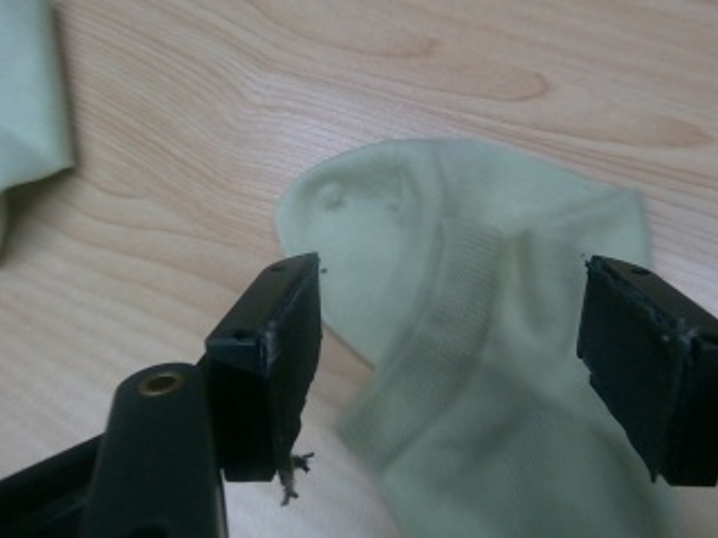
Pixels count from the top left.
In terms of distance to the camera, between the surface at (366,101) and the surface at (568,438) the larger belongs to the surface at (366,101).
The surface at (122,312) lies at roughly 16 centimeters from the camera.
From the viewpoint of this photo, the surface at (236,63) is 18 centimeters away.
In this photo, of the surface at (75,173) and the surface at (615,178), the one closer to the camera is the surface at (615,178).
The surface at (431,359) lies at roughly 13 centimeters from the camera.
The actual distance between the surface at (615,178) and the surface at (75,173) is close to 18 centimeters.
